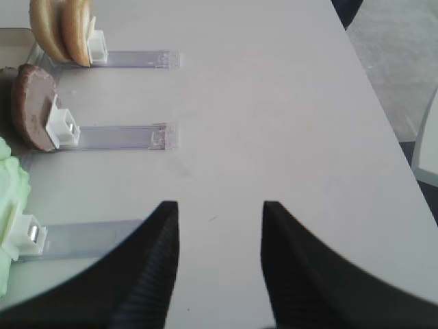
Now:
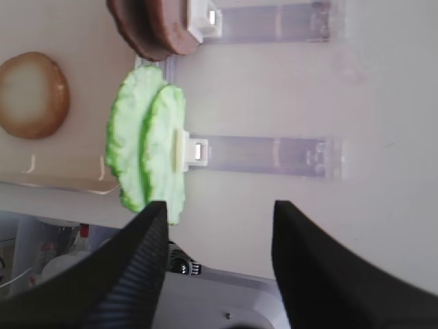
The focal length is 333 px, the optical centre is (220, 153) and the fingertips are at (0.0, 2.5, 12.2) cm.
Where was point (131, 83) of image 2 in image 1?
out of view
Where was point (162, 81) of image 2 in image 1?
[9, 155]
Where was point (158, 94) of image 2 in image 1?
[2, 159]
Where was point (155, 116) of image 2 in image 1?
out of view
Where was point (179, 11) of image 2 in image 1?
[40, 113]
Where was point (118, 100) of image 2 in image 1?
out of view
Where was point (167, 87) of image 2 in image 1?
[13, 158]
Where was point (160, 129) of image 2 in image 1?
out of view
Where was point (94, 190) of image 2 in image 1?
out of view
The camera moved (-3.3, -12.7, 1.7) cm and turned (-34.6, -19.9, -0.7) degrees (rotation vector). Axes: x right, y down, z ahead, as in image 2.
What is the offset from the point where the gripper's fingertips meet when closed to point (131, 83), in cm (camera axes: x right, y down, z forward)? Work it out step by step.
Same point in image 1: out of view, so can't triangulate
Estimated depth: about 22.8 cm
Right of the camera = (x - centre x) * depth / focal length = (131 - 220) * 22.8 / 333 = -6.1 cm
Down from the camera = (y - centre y) * depth / focal length = (83 - 153) * 22.8 / 333 = -4.8 cm
Offset = (right, down, depth) - fingertips = (-6.1, -4.8, 22.8) - (0.0, 2.5, 12.2) = (-6.1, -7.3, 10.6) cm
Is that point where the fingertips would close? no
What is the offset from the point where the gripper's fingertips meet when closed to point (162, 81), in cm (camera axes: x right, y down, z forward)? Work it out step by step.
Same point in image 1: (9, 155)
Lens distortion: small
Without the rotation = (9, 155) rotated by (34.6, 19.9, 0.7) degrees = (126, -60)
Parallax in y = -60 - 81 = -141 px
Pixels from centre = -60 - 153 = -213 px
Depth = (focal length * move down - pixels from centre * move ahead) / parallax = (333 * (-12.7) - (-213) * 1.7) / (-141) = (-4229.1 - (-362.1)) / (-141) = -3867 / (-141) = 27.4 cm
Right of the camera = (x - centre x) * depth / focal length = (162 - 220) * 27.4 / 333 = -4.8 cm
Down from the camera = (y - centre y) * depth / focal length = (81 - 153) * 27.4 / 333 = -5.9 cm
Offset = (right, down, depth) - fingertips = (-4.8, -5.9, 27.4) - (0.0, 2.5, 12.2) = (-4.8, -8.4, 15.2) cm
Is that point where the fingertips would close? no
